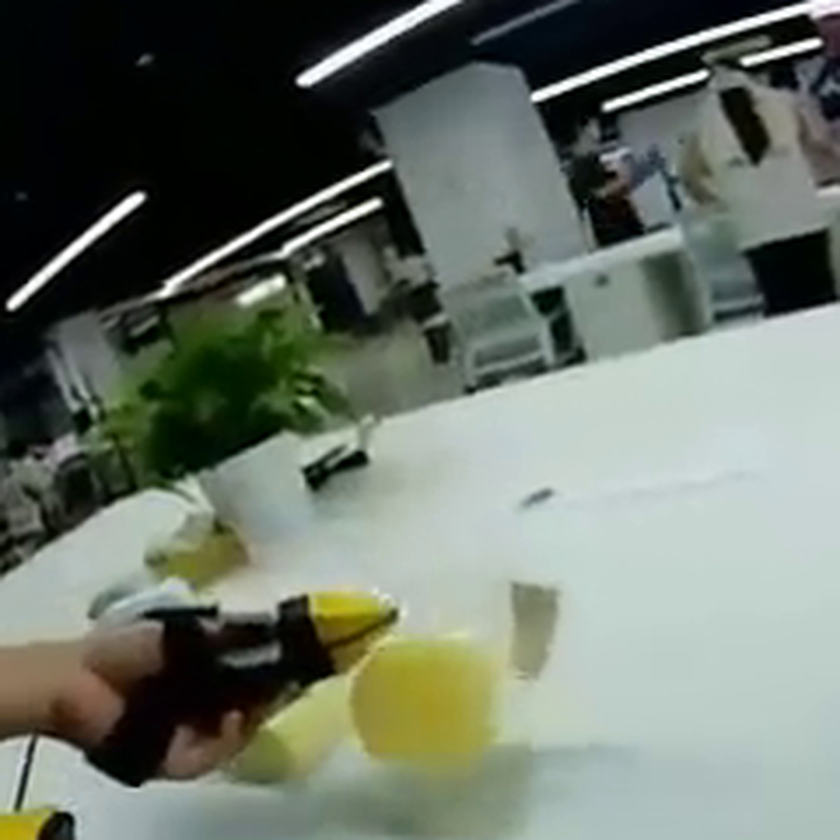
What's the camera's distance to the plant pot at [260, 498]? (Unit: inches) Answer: Depth: 38.0 in.
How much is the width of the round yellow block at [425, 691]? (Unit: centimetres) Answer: Around 7.8 cm across.
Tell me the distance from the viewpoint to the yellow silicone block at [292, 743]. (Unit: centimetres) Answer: I'd estimate 45.3 cm.
